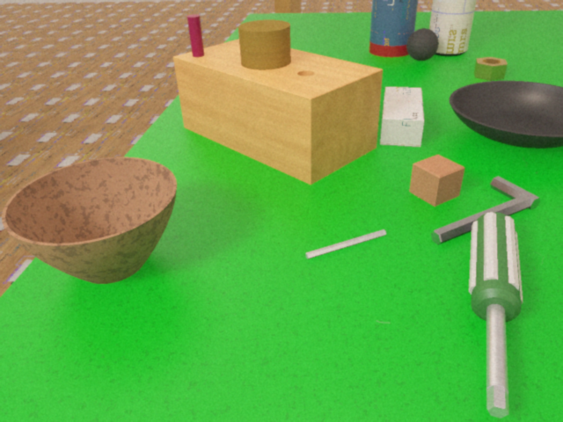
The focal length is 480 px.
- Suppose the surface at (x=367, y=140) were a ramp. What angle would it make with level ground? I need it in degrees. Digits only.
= 90
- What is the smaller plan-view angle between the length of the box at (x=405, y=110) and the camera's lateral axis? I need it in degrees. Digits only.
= 78
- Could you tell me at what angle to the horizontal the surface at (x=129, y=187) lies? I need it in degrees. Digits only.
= 64
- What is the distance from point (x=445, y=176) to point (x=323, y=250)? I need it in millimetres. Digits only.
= 103
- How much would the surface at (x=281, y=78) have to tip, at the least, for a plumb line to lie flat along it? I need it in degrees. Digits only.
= 90
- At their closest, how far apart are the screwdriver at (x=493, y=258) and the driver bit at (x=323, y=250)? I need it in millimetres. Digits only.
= 51
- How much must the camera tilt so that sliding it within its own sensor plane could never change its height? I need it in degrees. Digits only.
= 57
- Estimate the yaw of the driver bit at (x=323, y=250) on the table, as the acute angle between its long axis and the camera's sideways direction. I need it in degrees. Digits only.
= 23
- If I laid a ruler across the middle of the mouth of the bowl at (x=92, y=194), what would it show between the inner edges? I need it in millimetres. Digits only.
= 90
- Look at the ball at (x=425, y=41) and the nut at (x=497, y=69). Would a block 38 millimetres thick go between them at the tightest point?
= yes
